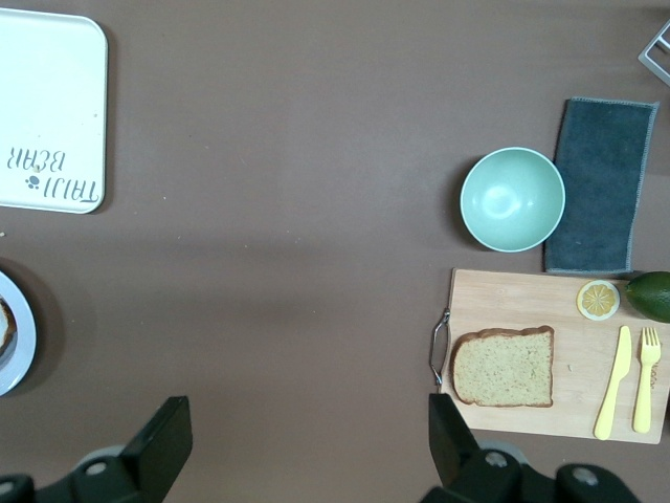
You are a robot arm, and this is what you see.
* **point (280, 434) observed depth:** 616 millimetres.
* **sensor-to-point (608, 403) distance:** 585 millimetres.
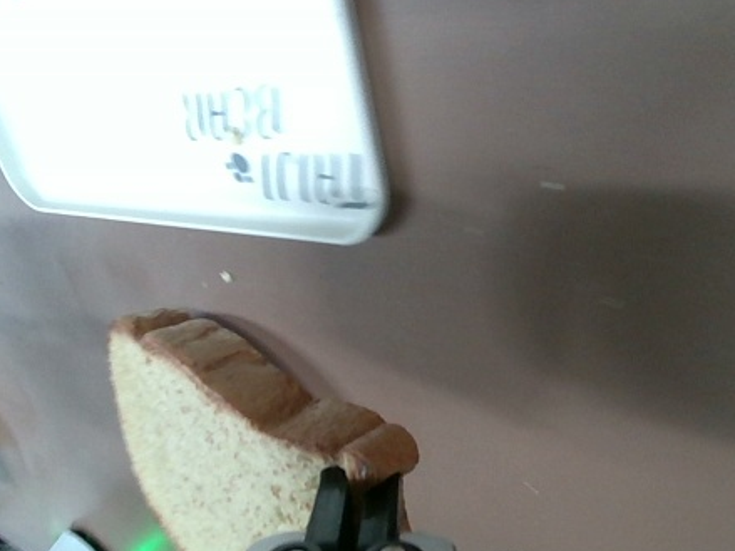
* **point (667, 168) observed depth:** 242 millimetres.
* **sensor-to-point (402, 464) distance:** 159 millimetres.
